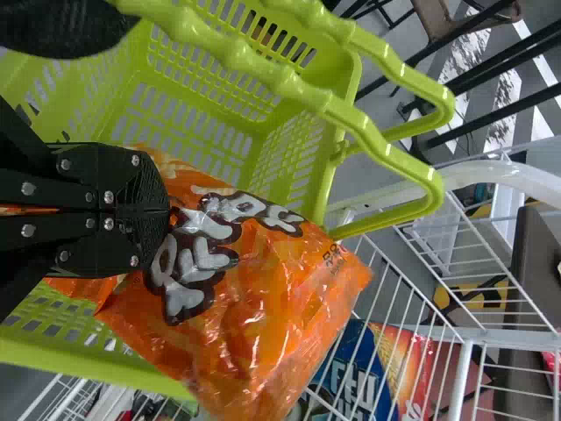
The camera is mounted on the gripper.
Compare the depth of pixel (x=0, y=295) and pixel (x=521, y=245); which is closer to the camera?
Pixel (x=0, y=295)
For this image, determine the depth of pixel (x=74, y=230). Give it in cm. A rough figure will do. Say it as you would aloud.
Eleven centimetres
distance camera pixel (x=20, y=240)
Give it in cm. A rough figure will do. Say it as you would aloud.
Nine centimetres
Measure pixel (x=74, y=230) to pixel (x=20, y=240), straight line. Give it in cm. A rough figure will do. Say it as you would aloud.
Two centimetres
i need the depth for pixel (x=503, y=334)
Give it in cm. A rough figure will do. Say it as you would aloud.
Forty-two centimetres
